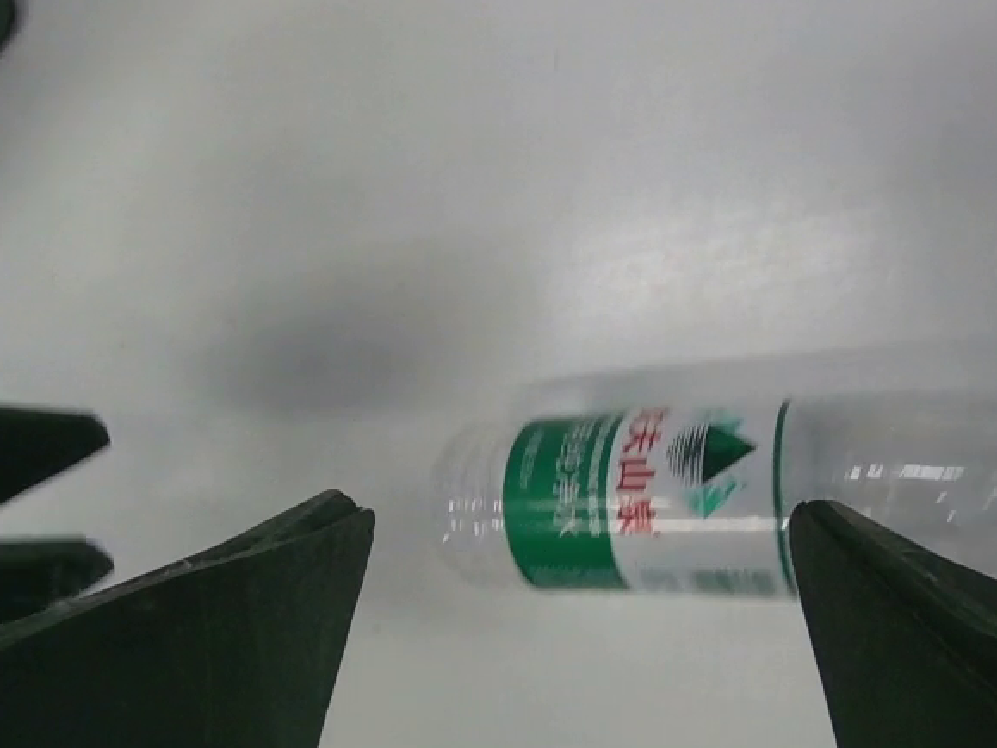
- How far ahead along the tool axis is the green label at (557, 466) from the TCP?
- 5.9 cm more.
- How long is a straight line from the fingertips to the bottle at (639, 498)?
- Looks like 7.9 cm.
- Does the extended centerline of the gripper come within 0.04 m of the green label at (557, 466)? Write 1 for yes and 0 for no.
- 0
